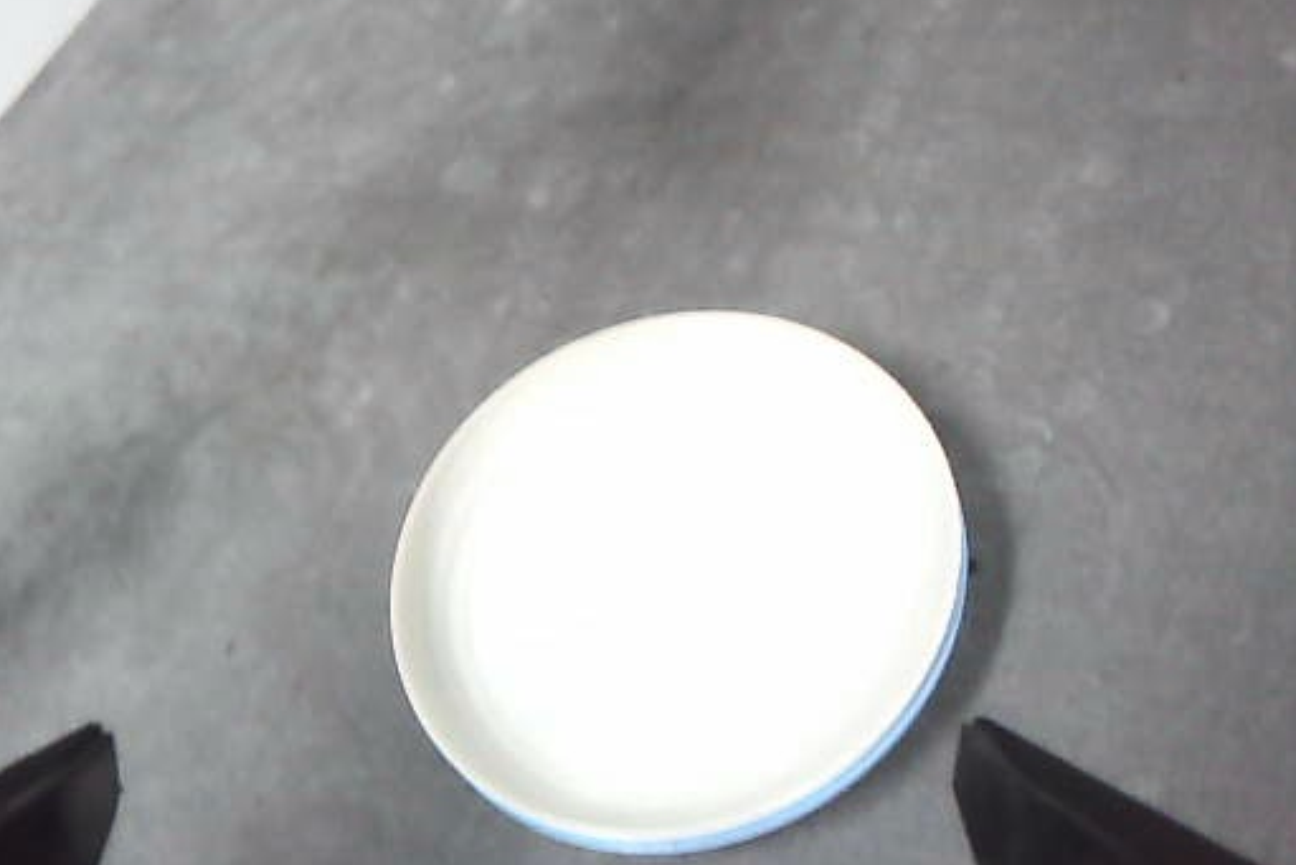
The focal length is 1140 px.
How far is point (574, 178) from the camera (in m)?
0.579
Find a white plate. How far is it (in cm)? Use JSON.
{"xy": [680, 569], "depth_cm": 42.2}
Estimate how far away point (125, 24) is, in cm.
88.5
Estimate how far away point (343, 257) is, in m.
0.615
